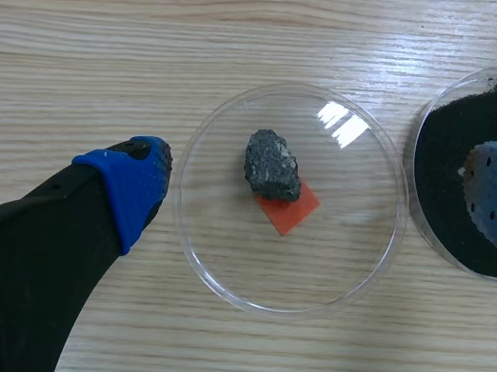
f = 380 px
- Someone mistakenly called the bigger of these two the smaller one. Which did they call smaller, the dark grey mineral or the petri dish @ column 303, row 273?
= the petri dish
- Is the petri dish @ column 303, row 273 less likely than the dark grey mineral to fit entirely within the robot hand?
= yes
